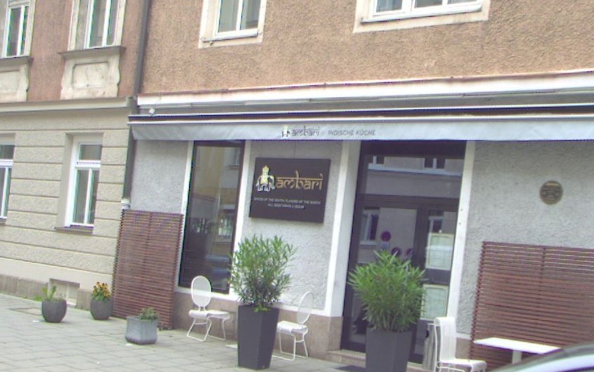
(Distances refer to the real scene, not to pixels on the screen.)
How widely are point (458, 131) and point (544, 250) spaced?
71.3 inches

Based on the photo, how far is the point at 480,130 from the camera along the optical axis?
861 cm

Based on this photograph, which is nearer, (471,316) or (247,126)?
(471,316)

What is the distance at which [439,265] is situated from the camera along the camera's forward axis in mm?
9424

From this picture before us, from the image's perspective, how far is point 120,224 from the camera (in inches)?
493

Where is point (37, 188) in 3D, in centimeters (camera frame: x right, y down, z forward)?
(-523, 7, 1401)

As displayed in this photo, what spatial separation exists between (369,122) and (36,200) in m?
7.70

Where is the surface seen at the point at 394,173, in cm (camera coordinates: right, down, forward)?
(178, -21, 1265)

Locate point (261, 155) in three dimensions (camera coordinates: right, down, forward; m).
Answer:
(-0.55, -0.44, 10.94)

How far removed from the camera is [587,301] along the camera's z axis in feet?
25.9

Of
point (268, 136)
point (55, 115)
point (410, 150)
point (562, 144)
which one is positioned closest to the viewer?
point (562, 144)

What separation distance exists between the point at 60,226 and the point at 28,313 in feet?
8.26

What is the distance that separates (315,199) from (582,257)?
12.6ft

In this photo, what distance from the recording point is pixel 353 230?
401 inches

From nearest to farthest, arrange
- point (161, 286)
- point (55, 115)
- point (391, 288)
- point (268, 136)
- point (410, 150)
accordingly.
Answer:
point (391, 288) → point (410, 150) → point (268, 136) → point (161, 286) → point (55, 115)

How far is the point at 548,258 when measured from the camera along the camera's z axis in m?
8.22

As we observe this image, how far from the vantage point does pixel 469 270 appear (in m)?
8.76

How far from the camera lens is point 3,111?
14.7 metres

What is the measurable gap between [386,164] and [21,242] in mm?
7616

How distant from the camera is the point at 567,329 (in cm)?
771

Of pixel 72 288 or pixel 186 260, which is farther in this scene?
pixel 72 288

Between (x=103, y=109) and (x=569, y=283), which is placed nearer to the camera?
(x=569, y=283)

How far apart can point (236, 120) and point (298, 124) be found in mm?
1148
